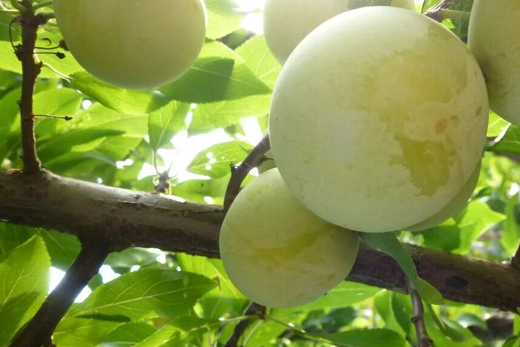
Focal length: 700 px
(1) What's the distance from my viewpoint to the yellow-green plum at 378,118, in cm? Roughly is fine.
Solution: The depth is 14 cm.
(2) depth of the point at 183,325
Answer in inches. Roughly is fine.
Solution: Maybe 10 in.
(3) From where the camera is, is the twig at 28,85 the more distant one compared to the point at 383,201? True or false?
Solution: True.
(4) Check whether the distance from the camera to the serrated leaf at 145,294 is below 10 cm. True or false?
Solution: False.
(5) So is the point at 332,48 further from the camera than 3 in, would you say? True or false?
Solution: True.
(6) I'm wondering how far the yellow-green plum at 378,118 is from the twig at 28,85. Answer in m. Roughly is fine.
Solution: Approximately 0.11 m.
